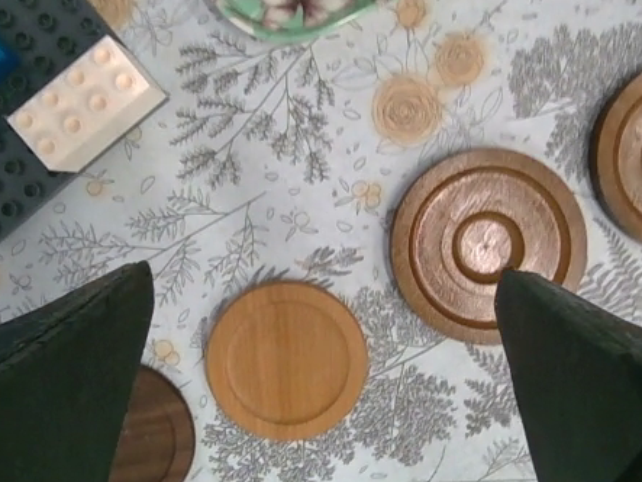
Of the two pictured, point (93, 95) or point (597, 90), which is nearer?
point (93, 95)

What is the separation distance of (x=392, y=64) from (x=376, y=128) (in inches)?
1.46

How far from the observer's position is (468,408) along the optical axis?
0.364 metres

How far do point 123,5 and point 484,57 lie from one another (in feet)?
0.669

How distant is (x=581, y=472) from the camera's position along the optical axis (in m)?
0.103

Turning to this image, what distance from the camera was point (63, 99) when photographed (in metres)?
0.294

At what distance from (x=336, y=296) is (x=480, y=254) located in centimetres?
8.4

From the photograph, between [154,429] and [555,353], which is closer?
[555,353]

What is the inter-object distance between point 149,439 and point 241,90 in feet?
0.657

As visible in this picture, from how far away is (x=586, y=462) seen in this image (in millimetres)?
102

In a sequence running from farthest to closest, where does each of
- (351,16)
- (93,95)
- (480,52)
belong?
(480,52) → (351,16) → (93,95)

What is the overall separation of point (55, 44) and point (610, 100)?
0.307 meters

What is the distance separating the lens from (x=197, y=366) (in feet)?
1.173

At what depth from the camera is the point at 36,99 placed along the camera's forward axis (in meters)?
0.295

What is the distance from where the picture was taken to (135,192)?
0.348 m

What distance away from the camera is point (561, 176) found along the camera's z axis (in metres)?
0.353

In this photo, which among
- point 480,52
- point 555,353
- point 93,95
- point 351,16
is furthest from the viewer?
point 480,52

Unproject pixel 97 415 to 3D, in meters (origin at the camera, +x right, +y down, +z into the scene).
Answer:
(-0.043, 0.033, 0.121)

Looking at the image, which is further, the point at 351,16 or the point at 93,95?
the point at 351,16

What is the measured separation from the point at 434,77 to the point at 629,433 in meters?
0.286

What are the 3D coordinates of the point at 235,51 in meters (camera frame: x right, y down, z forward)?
(-0.048, -0.106, 0.343)

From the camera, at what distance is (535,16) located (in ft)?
1.132

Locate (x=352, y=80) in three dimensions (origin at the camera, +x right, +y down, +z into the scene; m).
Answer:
(0.018, -0.090, 0.346)
